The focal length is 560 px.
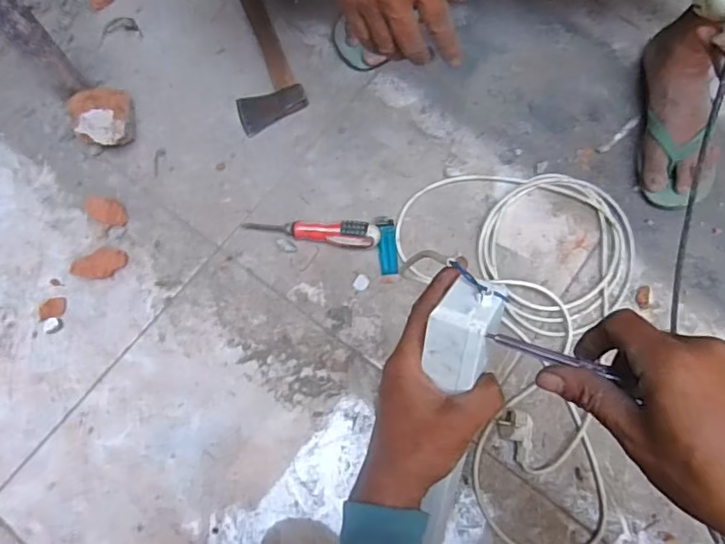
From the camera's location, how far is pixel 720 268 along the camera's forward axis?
2.336 feet

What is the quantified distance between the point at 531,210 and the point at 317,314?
31.9 cm

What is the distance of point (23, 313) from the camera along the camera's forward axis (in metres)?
0.723

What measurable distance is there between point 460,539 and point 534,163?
19.43 inches

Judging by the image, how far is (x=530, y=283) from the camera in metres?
0.711

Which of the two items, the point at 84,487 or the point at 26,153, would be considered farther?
the point at 26,153

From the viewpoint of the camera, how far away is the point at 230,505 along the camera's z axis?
64.9cm

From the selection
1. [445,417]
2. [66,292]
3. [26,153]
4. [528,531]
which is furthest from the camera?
[26,153]

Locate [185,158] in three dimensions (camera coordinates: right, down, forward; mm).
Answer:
(-247, -158, 788)

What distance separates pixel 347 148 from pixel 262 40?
220mm

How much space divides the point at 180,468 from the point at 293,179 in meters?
0.392

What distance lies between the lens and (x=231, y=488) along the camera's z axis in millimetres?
654

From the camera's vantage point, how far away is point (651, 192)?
0.732 meters

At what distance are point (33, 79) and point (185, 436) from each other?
0.570 m

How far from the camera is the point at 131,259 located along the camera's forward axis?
73.9 centimetres

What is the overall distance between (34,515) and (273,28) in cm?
71.9

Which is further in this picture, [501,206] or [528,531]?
[501,206]

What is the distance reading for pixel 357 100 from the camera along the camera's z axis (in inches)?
32.01

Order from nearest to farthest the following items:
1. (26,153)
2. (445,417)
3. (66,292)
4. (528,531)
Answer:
(445,417), (528,531), (66,292), (26,153)

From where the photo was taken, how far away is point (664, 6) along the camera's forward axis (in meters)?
0.855

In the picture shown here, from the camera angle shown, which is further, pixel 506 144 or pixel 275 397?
pixel 506 144

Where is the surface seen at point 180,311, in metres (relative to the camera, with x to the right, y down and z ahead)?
(-0.234, 0.051, 0.724)

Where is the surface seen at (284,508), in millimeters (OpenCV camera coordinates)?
(-90, 272, 646)
